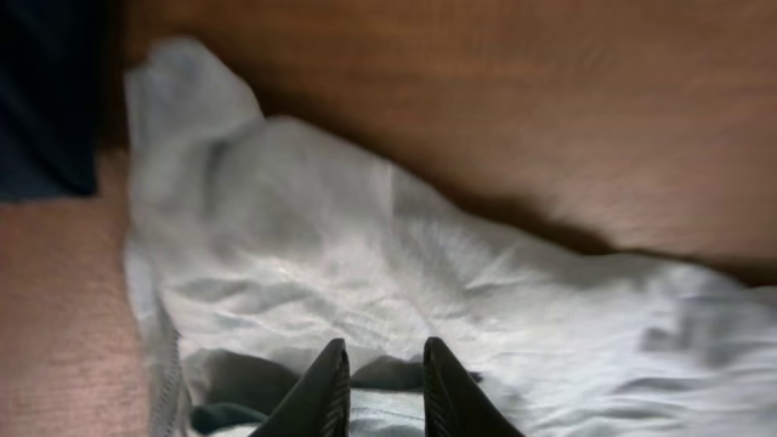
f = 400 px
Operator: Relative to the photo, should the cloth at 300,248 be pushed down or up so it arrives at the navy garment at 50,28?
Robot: up
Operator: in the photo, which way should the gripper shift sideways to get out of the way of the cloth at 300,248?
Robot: right
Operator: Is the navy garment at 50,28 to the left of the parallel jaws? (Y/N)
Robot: Y
